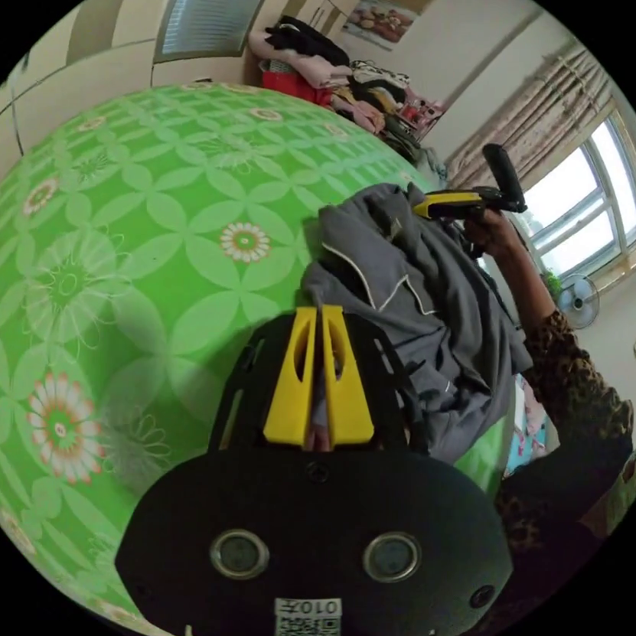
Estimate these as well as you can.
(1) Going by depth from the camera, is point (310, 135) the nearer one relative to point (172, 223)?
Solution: no
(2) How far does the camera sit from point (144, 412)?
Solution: Around 112mm.
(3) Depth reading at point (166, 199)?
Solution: Close to 175mm.
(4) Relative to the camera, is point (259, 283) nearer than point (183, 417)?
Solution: no
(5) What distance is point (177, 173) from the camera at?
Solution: 191mm or so.
